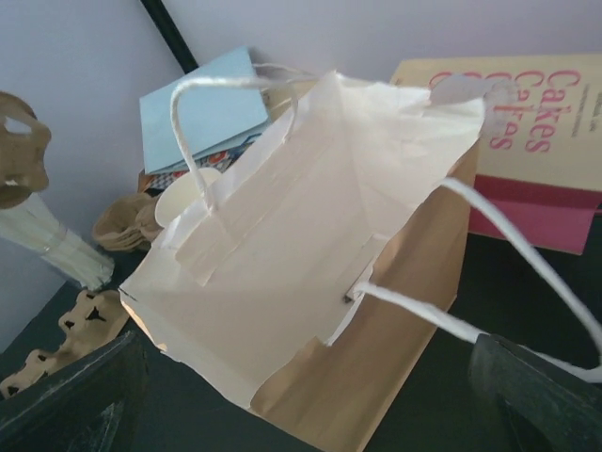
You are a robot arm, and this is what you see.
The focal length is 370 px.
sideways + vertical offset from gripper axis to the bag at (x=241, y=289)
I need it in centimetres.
4.9 to the left; 9.7 down
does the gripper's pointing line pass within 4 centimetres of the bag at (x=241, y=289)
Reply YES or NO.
NO.
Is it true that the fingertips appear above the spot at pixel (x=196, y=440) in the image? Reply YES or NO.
YES.
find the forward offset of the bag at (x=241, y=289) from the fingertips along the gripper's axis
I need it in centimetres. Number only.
16.5
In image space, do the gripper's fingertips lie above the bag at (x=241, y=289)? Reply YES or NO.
NO.
